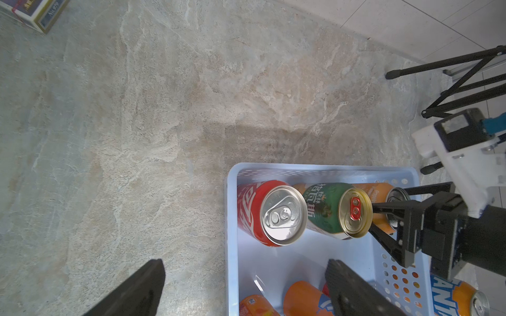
Prompt: how far forward along the gripper's pointing direction is the red can at pixel [271, 204] relative to the finger tips
Response: about 0.073 m

Prompt: Fingertips: closer than 0.063 m to the green can at pixel [340, 206]? Write 1 for yes and 0 for no.
Response: 0

Prompt: Looking at the image, is the red can at pixel [271, 204] situated on the gripper's left or right?
Response: right

